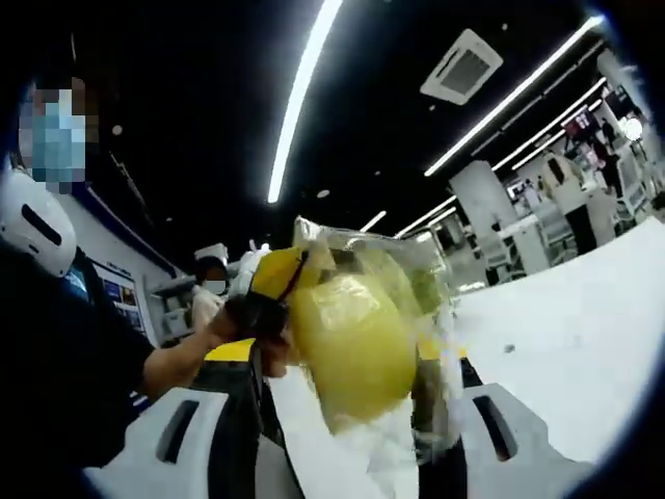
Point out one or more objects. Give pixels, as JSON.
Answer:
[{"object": "clear plastic bag", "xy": [358, 255]}, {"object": "white tabletop", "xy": [561, 333]}, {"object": "yellow silicone block", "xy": [353, 348]}]

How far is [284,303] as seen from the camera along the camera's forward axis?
0.138m

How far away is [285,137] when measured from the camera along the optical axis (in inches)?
76.35

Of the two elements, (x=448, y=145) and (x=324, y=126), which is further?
(x=448, y=145)

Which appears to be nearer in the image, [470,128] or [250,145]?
[250,145]

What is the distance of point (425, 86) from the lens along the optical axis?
1653 millimetres

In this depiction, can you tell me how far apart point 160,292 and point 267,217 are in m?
2.204

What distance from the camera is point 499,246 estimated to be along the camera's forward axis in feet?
8.386

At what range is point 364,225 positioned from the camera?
5.635 m

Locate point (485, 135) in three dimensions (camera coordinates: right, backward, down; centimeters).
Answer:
(334.7, -355.9, -244.2)

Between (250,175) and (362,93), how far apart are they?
1.716 metres

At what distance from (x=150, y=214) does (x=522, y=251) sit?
5183 millimetres

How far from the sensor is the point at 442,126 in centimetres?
284.4

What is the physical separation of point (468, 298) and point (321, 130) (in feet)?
7.748

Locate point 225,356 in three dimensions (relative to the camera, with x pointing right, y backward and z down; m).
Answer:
(-0.050, -0.084, 0.051)

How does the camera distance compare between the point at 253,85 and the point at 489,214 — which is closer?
the point at 253,85

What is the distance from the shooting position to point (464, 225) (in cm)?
476.1

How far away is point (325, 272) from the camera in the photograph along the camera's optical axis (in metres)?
0.107
